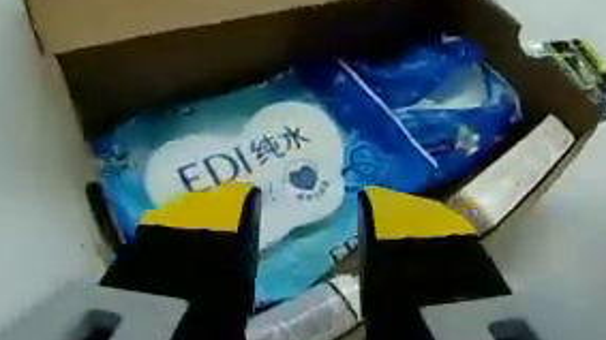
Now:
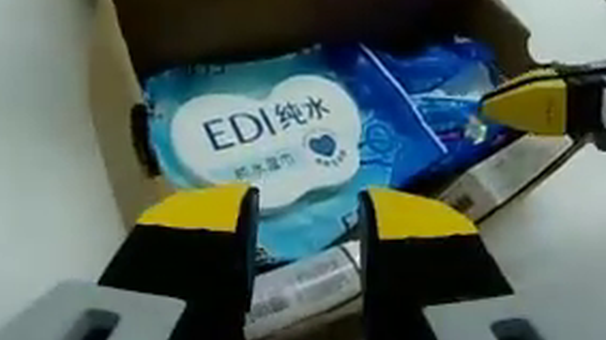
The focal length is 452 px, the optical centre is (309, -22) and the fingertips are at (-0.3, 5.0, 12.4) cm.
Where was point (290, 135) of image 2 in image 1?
[268, 171]
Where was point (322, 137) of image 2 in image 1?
[302, 169]
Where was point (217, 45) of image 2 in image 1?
[185, 82]
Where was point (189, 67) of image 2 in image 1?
[157, 110]
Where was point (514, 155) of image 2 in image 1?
[513, 162]
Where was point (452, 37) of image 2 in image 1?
[440, 36]
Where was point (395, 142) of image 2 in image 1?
[381, 163]
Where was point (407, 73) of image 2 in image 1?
[389, 86]
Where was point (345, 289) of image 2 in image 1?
[335, 328]
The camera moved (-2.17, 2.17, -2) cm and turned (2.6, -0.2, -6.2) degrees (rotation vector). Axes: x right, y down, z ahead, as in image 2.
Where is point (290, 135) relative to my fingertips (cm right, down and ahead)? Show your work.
In image 1: (268, 171)
Lens distortion: too large to triangulate
Depth by eye ≈ 22.9 cm
Right of the camera ≈ -1.0 cm
Down from the camera ≈ 8.4 cm
From the fingertips = (right, down, depth) - fingertips = (-1.0, 8.4, 22.9) - (-0.3, 5.0, 12.4) = (-0.7, 3.4, 10.5) cm
Between the fingers? no
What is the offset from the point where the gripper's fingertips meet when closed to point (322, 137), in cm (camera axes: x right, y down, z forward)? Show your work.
In image 1: (302, 169)
Lens distortion: too large to triangulate
Depth by eye ≈ 23.5 cm
Right of the camera ≈ 0.7 cm
Down from the camera ≈ 8.6 cm
From the fingertips = (right, down, depth) - fingertips = (0.7, 8.6, 23.5) - (-0.3, 5.0, 12.4) = (1.0, 3.6, 11.1) cm
Between the fingers? no
